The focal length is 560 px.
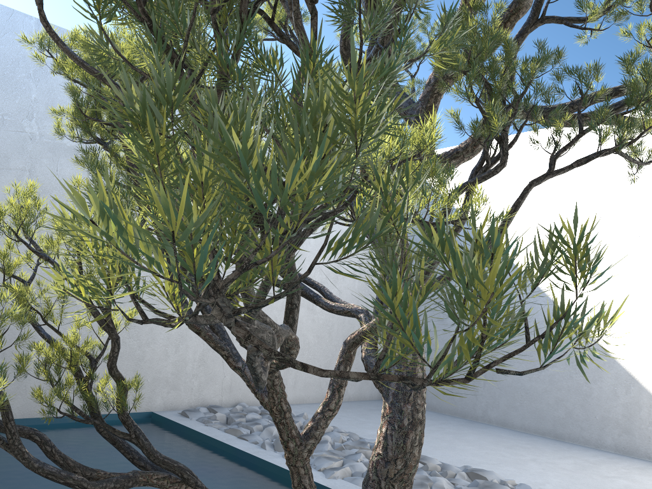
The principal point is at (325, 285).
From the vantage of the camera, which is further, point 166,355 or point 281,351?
point 166,355

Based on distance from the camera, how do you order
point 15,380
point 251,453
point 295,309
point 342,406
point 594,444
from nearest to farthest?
point 295,309
point 251,453
point 15,380
point 594,444
point 342,406

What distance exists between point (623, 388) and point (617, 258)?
3.40 ft

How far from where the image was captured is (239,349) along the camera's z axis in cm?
503

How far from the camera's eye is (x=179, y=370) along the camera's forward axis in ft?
15.2

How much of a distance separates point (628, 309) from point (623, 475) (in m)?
1.37

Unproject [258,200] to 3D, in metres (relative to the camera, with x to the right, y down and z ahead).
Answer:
(-0.03, -0.03, 0.22)

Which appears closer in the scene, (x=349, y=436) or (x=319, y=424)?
(x=319, y=424)

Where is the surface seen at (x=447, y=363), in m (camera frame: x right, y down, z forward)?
(0.07, 0.04, 0.31)

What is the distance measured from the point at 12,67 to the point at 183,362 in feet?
8.08

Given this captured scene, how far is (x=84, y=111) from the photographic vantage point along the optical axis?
1821 mm

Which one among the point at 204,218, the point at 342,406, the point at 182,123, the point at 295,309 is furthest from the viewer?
the point at 342,406

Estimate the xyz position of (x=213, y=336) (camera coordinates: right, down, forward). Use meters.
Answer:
(-0.34, 0.15, 1.69)

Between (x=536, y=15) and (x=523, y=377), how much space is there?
3896 millimetres

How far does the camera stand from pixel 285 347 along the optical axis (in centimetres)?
131

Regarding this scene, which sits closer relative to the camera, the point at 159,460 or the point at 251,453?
the point at 159,460

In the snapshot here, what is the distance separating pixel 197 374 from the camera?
15.6 feet

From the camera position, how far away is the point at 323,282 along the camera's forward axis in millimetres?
5680

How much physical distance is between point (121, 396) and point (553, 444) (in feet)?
13.1

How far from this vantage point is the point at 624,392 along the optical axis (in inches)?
174

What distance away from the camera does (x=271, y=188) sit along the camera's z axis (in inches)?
8.9

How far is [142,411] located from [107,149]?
10.2 ft

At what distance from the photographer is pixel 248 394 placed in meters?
5.10
